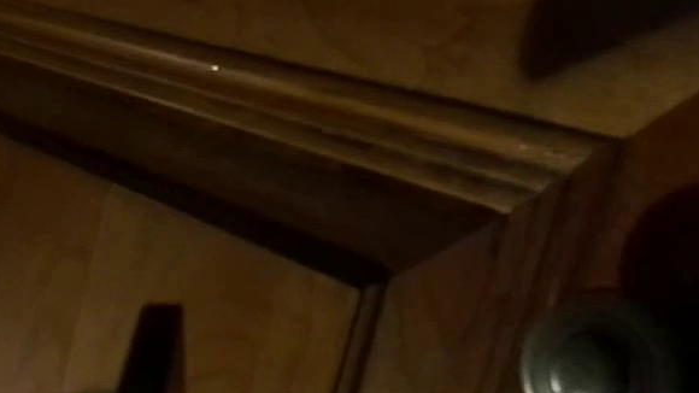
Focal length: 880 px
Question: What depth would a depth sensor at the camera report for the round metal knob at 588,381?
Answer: about 17.1 centimetres

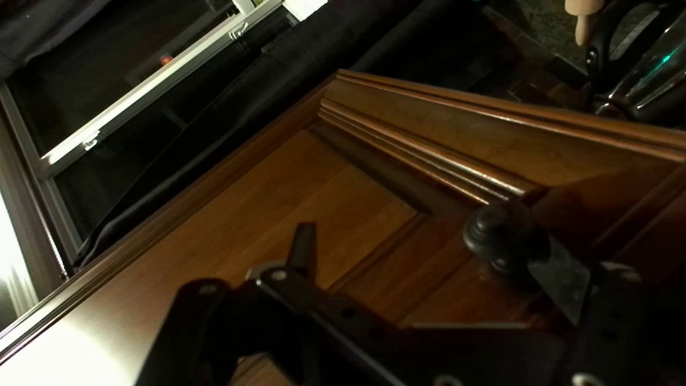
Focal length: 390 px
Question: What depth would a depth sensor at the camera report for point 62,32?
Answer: about 140.0 centimetres

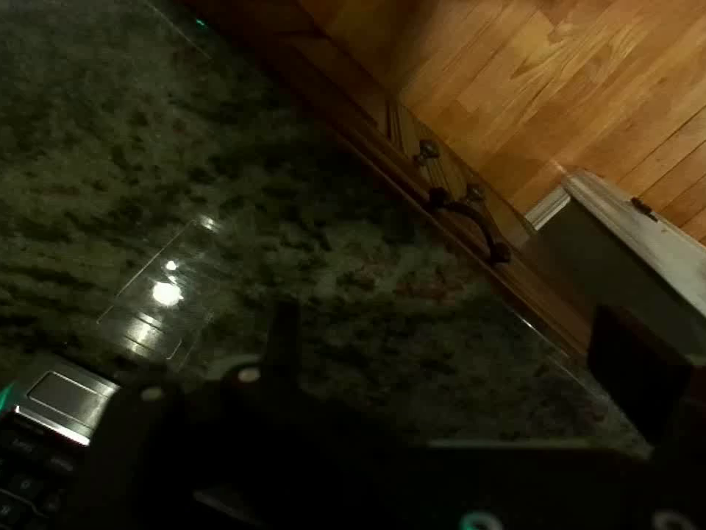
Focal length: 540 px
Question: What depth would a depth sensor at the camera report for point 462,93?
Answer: about 106.8 centimetres

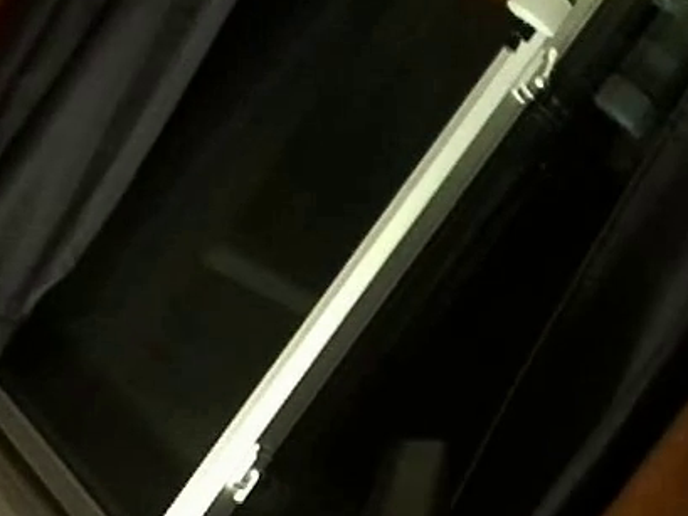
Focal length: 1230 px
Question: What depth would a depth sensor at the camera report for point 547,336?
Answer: about 112.8 centimetres

